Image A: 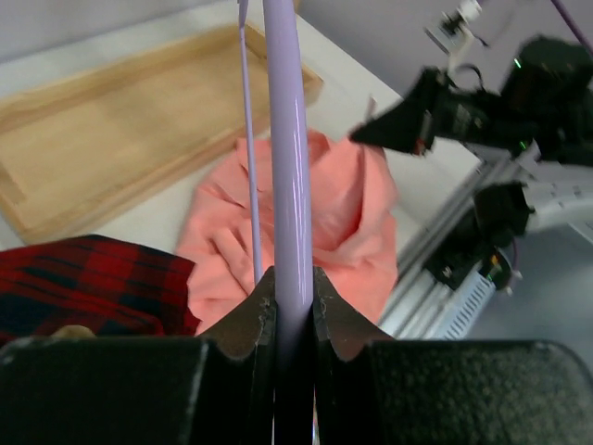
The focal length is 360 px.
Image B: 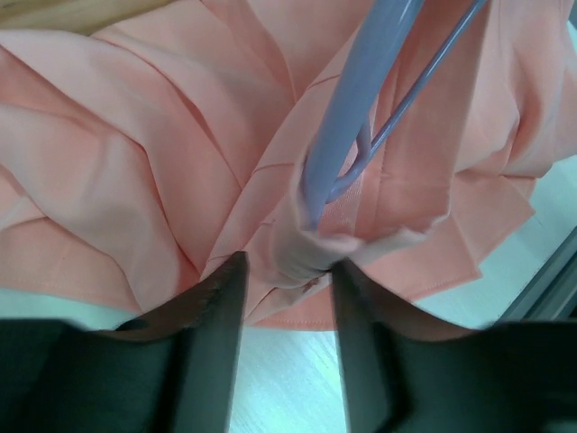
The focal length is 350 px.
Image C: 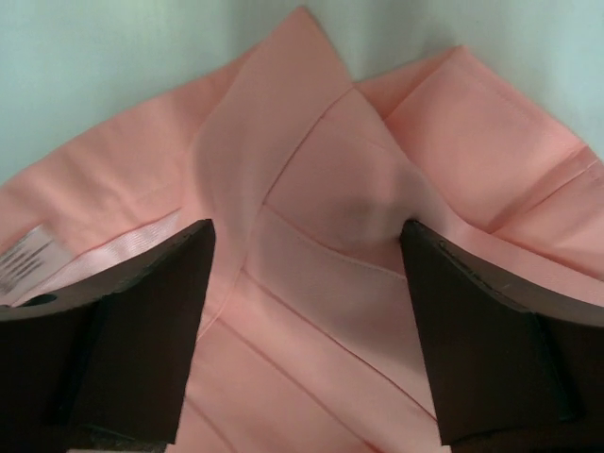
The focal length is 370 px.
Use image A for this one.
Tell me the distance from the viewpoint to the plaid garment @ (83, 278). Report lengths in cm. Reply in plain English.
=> Estimated at 33.4 cm.
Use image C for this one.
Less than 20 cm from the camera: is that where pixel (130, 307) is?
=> Yes
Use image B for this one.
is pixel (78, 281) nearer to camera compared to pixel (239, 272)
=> No
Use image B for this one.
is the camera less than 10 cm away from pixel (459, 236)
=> No
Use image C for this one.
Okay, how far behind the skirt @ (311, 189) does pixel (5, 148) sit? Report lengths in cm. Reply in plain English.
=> Pixel (5, 148) is 5.8 cm farther back.
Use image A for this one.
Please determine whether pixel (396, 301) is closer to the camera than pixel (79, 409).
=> No
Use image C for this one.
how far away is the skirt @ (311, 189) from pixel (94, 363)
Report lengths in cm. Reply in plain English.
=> Roughly 10.4 cm in a straight line.
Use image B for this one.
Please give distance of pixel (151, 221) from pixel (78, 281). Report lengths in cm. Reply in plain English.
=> I'd say 4.9 cm.
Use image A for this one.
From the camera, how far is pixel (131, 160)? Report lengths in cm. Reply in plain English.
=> That's 56.7 cm.
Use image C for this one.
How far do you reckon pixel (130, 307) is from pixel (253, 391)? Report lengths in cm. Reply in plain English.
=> 12.7 cm
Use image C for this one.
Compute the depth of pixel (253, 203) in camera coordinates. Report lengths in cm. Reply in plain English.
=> Maybe 16.2 cm.
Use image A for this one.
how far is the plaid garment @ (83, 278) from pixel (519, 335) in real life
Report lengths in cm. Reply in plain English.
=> Somewhere around 63.8 cm.
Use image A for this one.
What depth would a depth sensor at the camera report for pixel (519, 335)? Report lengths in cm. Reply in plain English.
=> Roughly 59.7 cm from the viewpoint.
